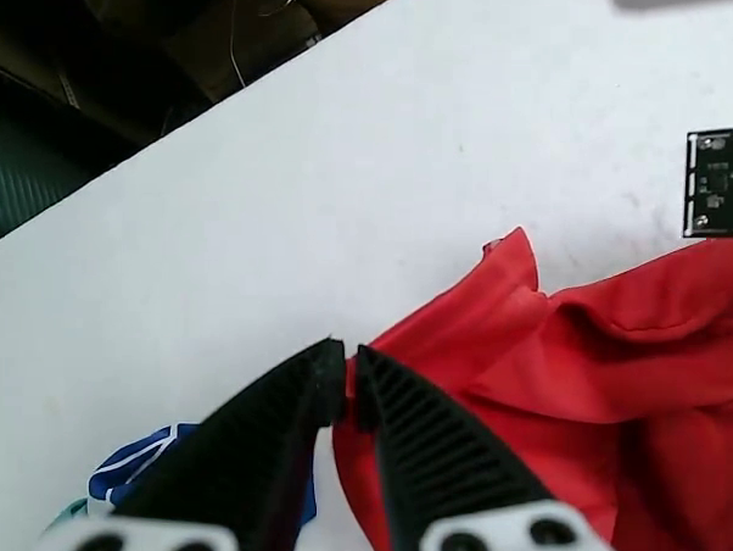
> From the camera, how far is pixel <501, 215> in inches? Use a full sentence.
The depth of pixel <501, 215> is 14.4 inches.
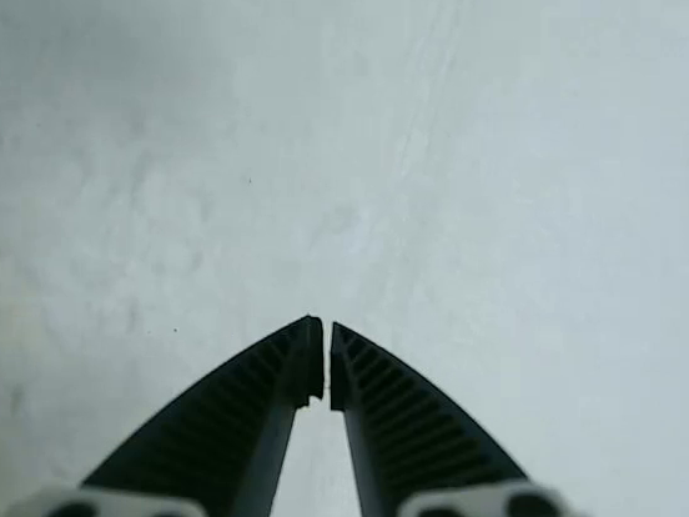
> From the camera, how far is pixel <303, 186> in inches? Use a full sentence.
The depth of pixel <303, 186> is 9.1 inches.
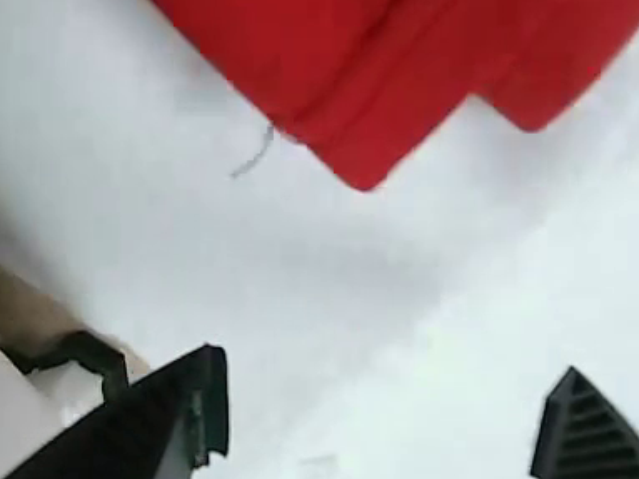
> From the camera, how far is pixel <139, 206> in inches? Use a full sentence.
The depth of pixel <139, 206> is 6.7 inches.
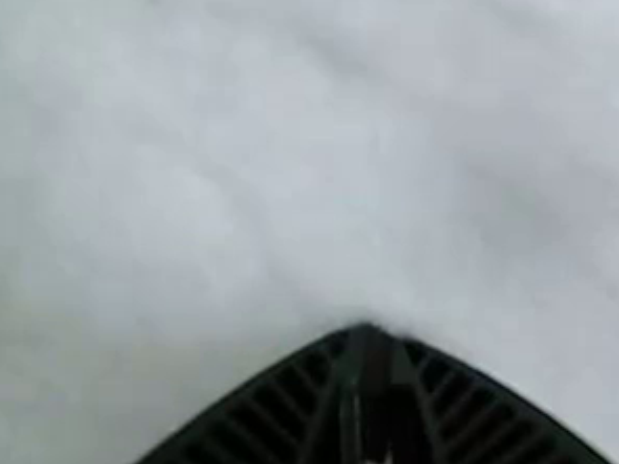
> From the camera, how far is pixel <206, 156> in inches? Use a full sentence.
The depth of pixel <206, 156> is 5.3 inches.
